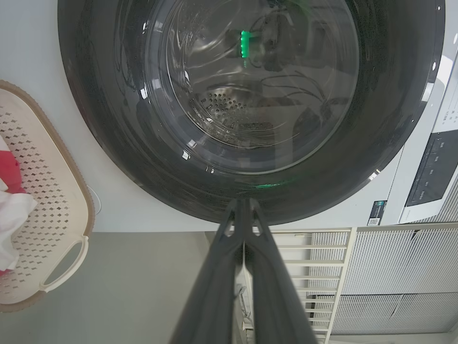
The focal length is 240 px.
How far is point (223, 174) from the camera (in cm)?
39.1
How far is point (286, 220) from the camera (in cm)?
40.1
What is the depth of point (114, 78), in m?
0.31
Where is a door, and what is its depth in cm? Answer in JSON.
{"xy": [252, 95], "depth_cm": 36.8}
